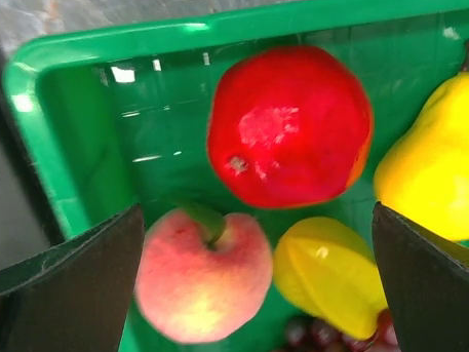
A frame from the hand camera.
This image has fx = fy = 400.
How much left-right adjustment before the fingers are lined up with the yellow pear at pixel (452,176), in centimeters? My estimate is 9 centimeters to the right.
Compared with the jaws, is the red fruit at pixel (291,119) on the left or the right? Easy: right.
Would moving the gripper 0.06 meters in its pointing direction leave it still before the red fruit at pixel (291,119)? no
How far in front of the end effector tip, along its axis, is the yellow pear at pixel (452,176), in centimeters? Around 4 centimeters to go.
